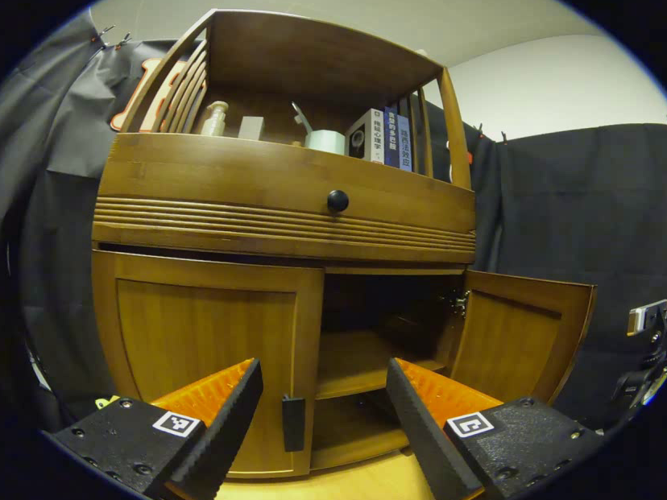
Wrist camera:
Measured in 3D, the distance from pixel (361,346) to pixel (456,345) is 8.5 inches.
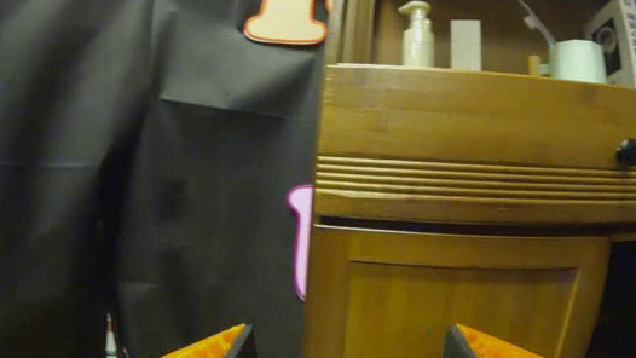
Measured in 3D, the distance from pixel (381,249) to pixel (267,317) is 19.8 inches.
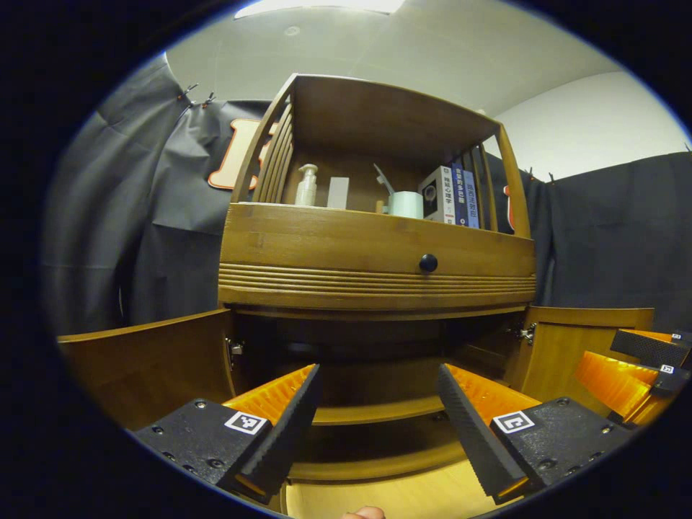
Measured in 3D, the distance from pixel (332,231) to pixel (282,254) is 2.9 inches.
